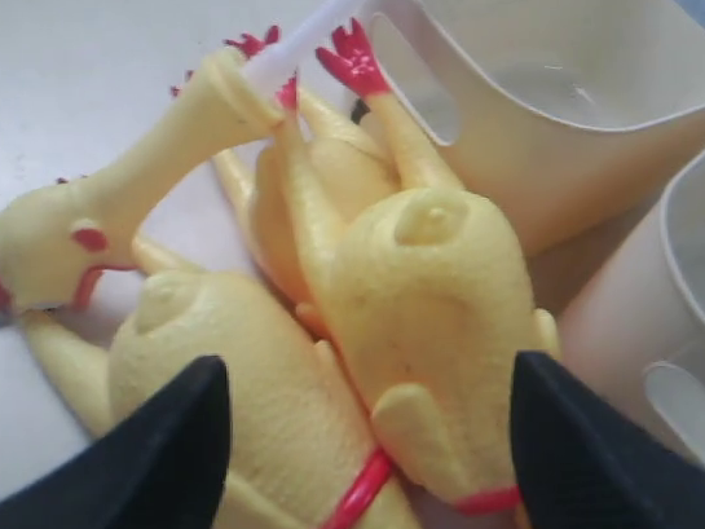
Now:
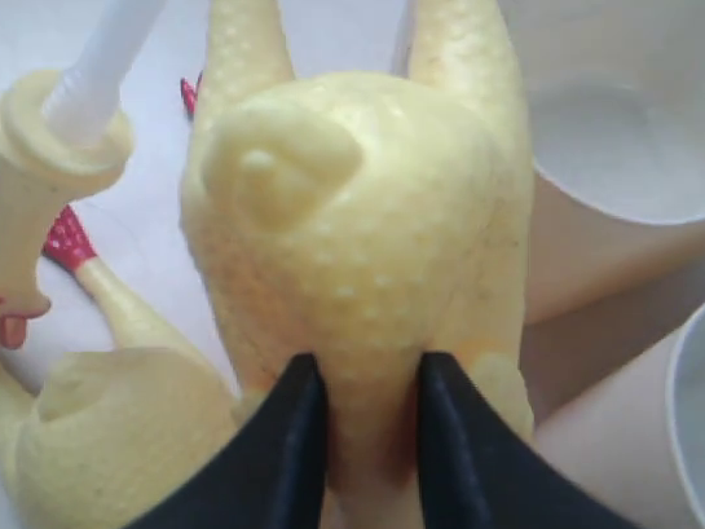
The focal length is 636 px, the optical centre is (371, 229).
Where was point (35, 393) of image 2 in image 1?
[102, 339]
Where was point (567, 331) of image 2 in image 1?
[556, 259]
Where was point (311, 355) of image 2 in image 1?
moved
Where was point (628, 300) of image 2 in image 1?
[602, 231]
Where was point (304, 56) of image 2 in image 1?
hidden
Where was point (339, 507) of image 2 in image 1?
moved
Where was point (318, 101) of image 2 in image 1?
moved
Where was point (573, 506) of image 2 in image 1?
on the gripper
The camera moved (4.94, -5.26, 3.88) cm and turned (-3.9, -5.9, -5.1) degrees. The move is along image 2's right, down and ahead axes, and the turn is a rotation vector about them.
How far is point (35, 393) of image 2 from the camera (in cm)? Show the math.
Same point in image 1: (102, 339)
Lens distortion: small
Corrected for the turn = (102, 339) rotated by (3.9, 5.9, 5.1) degrees = (172, 271)
Shift in x = 172 - 35 = 137 px
Pixels from centre = 172 - 371 = -199 px
Depth = (focal length * move right - pixels from centre * move ahead) / shift = (636 * 4.94 - (-199) * 3.88) / 137 = (3141.84 - (-772.12)) / 137 = 3913.96 / 137 = 28.6 cm
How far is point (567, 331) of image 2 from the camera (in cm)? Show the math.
Same point in image 1: (556, 259)
Lens distortion: small
Corrected for the turn = (556, 259) rotated by (3.9, 5.9, 5.1) degrees = (627, 236)
Shift in y = 236 - 331 = -95 px
Pixels from centre = 236 - 229 = 7 px
Depth = (focal length * move down - pixels from centre * move ahead) / shift = (636 * (-5.26) - 7 * 3.88) / (-95) = (-3345.36 - 27.16) / (-95) = -3372.52 / (-95) = 35.5 cm
